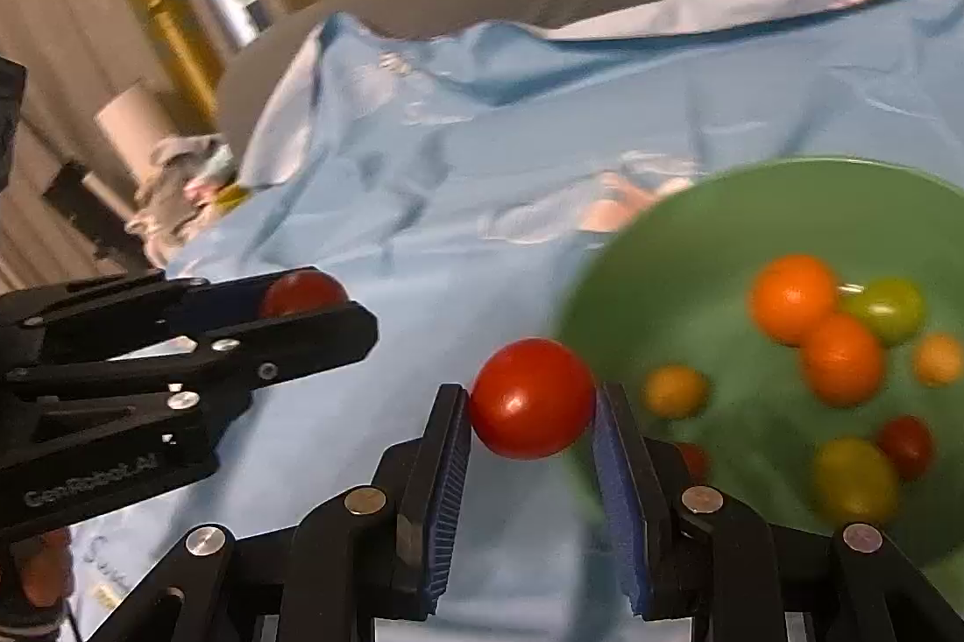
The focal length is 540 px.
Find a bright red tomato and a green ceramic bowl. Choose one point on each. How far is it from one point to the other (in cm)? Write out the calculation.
Bright red tomato: pixel (531, 396), depth ≈ 11.2 cm
Green ceramic bowl: pixel (662, 293), depth ≈ 26.0 cm
Difference across the image ≈ 6.6 cm
Depth difference = 26.0 - 11.2 = 14.8 cm
Total distance = sqrt(difference across the image^2 + depth difference^2) = sqrt(6.6^2 + 14.8^2) = 16.2 cm
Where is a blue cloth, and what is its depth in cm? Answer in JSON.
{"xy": [443, 183], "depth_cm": 50.1}
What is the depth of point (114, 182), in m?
1.27
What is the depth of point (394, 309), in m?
0.40
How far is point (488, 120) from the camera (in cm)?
58.9
